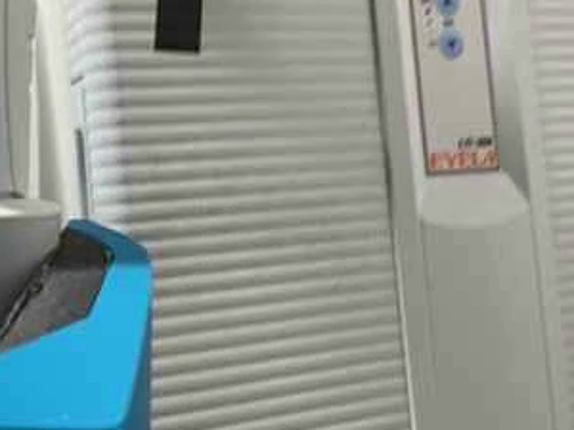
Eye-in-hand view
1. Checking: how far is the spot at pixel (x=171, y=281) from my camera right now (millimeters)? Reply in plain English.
The camera is separated from the spot at pixel (x=171, y=281) by 326 millimeters.
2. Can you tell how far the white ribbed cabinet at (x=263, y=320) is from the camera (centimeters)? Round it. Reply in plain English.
The depth of the white ribbed cabinet at (x=263, y=320) is 34 centimeters.
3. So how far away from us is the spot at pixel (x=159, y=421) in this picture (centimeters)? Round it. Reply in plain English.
The camera is separated from the spot at pixel (x=159, y=421) by 32 centimeters.
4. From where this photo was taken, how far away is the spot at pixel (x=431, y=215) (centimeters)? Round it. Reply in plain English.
From where the picture was taken, the spot at pixel (x=431, y=215) is about 37 centimeters away.
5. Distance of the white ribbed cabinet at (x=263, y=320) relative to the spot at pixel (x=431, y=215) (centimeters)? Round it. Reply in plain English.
The vector from the spot at pixel (x=431, y=215) to the white ribbed cabinet at (x=263, y=320) has a length of 9 centimeters.
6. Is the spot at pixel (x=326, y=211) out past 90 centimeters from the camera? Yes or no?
no
